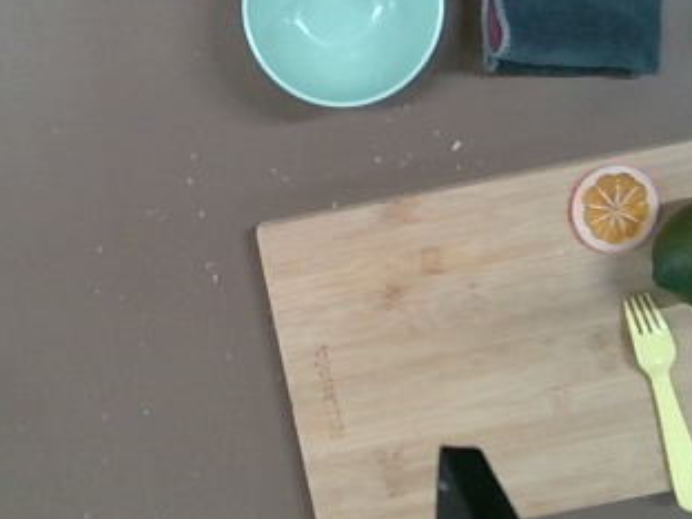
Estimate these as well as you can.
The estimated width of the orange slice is 2.2 in.
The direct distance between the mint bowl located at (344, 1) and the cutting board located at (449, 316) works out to 8.6 in.
